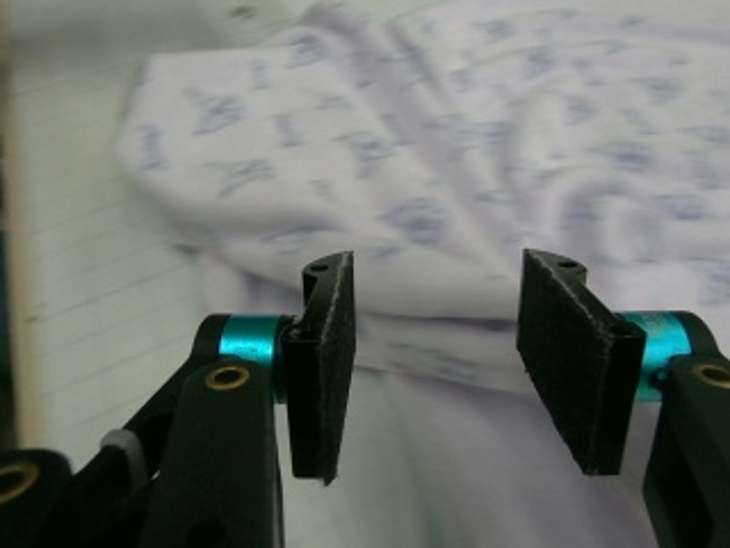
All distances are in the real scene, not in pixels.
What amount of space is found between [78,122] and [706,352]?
1.147ft

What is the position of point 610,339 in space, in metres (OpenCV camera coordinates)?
(0.036, 0.009, 0.071)

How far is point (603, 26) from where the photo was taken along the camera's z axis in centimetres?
34.6

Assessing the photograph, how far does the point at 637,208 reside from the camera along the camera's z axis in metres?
0.239

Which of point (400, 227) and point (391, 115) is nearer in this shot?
point (400, 227)

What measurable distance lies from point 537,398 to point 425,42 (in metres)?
0.265

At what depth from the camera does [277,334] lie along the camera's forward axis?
81mm

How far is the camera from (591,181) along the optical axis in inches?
9.86

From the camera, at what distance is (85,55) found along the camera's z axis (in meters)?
0.362

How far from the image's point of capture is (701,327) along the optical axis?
0.251 ft

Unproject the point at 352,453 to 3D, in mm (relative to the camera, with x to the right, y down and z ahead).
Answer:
(-4, 66, 182)

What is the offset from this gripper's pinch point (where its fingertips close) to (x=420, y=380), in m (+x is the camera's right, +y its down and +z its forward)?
(0.008, 0.036, 0.085)

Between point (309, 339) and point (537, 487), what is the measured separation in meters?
0.134

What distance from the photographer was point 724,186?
0.247 m

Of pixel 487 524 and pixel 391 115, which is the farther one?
pixel 391 115

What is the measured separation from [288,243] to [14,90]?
25.6cm

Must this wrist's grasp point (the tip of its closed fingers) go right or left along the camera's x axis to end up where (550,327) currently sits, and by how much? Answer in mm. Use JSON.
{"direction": "right", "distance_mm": 21}

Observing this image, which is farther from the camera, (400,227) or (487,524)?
(400,227)

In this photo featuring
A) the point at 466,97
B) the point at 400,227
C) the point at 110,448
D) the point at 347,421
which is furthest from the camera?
the point at 466,97

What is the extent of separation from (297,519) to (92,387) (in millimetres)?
102

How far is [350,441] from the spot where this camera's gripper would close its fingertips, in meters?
0.093

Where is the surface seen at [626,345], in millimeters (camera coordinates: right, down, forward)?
(38, 10, 70)

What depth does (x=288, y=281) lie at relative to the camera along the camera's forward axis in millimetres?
219

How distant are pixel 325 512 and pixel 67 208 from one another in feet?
0.687

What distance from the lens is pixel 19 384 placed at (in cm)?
20.8

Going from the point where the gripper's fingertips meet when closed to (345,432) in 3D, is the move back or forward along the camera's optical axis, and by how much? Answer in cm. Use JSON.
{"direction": "forward", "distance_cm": 7.5}

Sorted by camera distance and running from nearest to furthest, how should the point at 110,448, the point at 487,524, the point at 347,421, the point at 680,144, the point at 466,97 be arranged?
the point at 110,448, the point at 487,524, the point at 347,421, the point at 680,144, the point at 466,97
